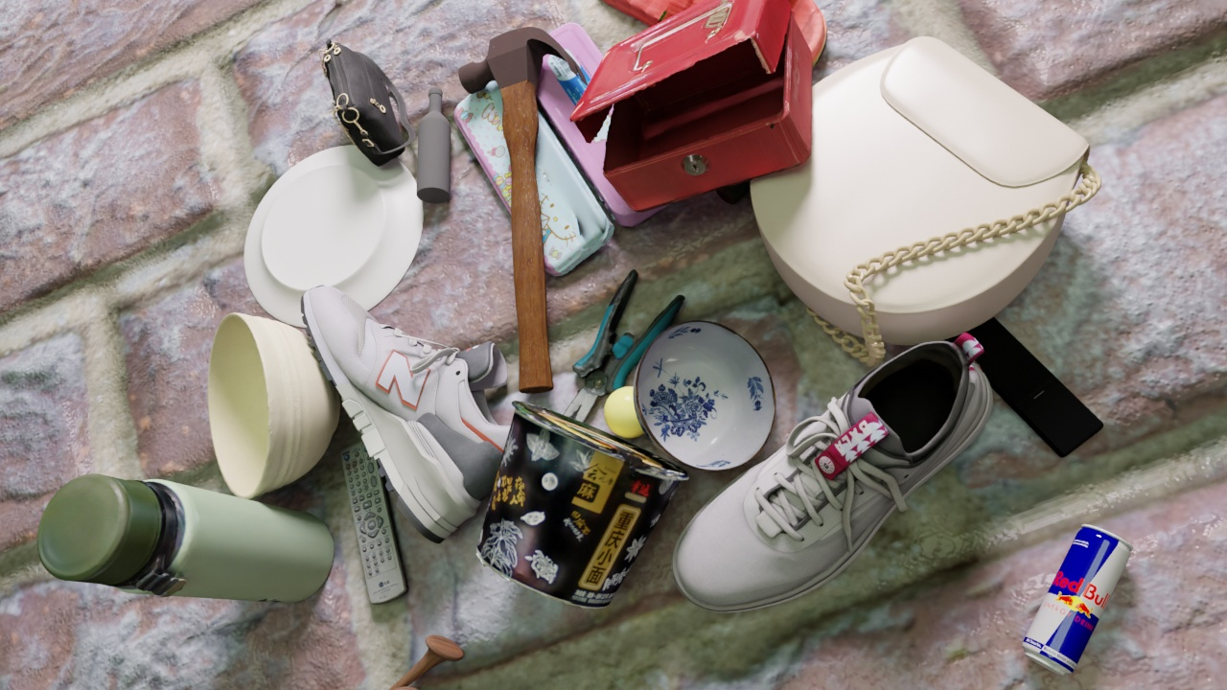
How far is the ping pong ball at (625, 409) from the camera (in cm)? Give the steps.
Opposite edges: (619, 387), (631, 439)
Physical span across the line of sight ~ 4.1 cm
Span in pixels = sqrt((631 - 619)**2 + (439 - 387)**2) = 53 px
Focal length ~ 880 px
Depth = focal length * physical span / span in pixels = 880 * 4.1 / 53 = 68.1 cm
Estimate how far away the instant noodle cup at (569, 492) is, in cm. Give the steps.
Opposite edges: (513, 403), (687, 475)
Physical span across the line of sight ~ 13.5 cm
Span in pixels = sqrt((687 - 513)**2 + (475 - 403)**2) = 188 px
Depth = focal length * physical span / span in pixels = 880 * 13.5 / 188 = 63.2 cm
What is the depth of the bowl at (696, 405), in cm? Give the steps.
Opposite edges: (704, 320), (704, 470)
Physical span across the line of sight ~ 11.2 cm
Span in pixels = 470 - 320 = 150 px
Depth = focal length * physical span / span in pixels = 880 * 11.2 / 150 = 65.7 cm
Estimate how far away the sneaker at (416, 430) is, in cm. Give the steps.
Opposite edges: (311, 289), (449, 536)
Physical span across the line of sight ~ 23.1 cm
Span in pixels = sqrt((449 - 311)**2 + (536 - 289)**2) = 283 px
Depth = focal length * physical span / span in pixels = 880 * 23.1 / 283 = 71.8 cm
